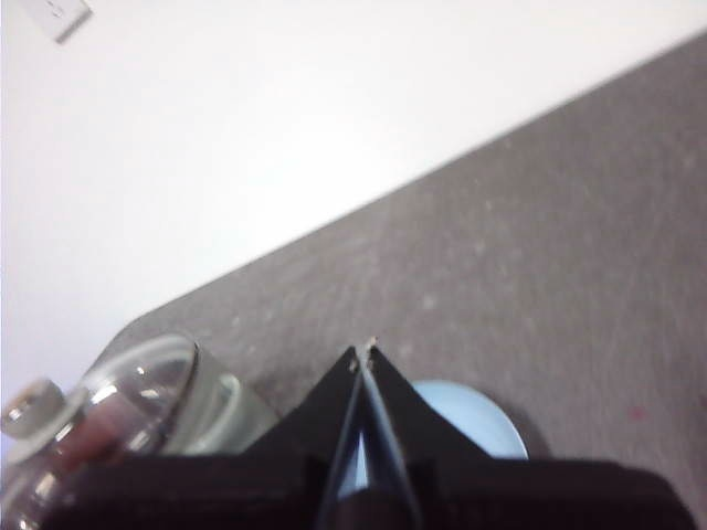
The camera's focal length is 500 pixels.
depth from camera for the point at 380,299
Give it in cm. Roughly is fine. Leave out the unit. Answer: 59
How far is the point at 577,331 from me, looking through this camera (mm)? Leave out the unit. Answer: 392
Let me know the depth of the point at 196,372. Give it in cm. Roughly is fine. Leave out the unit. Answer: 38
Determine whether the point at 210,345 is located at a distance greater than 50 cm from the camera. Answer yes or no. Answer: Yes
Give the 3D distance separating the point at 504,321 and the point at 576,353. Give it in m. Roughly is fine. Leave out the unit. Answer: 0.08
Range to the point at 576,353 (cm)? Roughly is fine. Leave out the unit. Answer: 38
